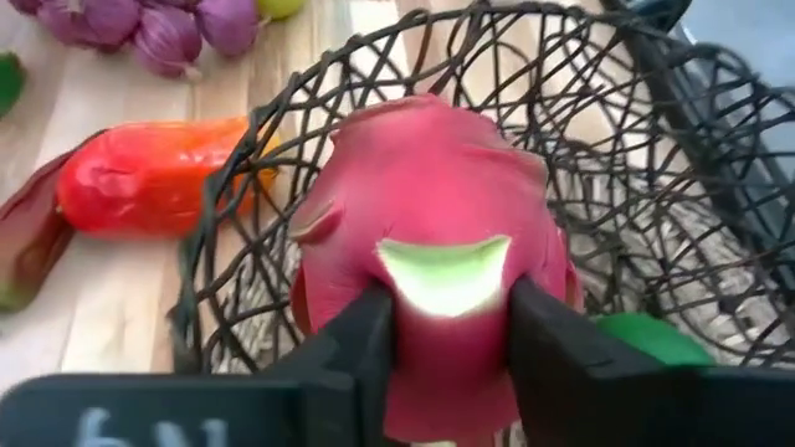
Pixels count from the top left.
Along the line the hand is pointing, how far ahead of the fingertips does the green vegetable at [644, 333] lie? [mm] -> ~68 millimetres
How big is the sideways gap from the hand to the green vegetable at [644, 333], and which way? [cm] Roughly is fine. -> right 11 centimetres
